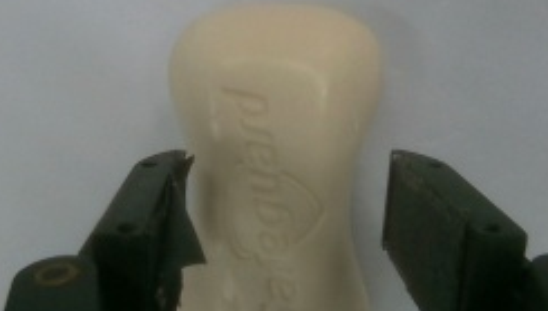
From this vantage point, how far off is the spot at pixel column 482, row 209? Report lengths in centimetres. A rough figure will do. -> Around 8 cm.
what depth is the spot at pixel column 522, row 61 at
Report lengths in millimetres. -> Roughly 135 mm.
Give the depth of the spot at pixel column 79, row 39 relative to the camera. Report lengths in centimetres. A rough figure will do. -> I'd estimate 14 cm.
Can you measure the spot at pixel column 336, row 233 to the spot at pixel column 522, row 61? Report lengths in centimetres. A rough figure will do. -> Approximately 8 cm.
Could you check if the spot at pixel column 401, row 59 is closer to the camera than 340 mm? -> yes
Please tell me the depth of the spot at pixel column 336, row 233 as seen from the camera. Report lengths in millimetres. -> The depth is 98 mm.
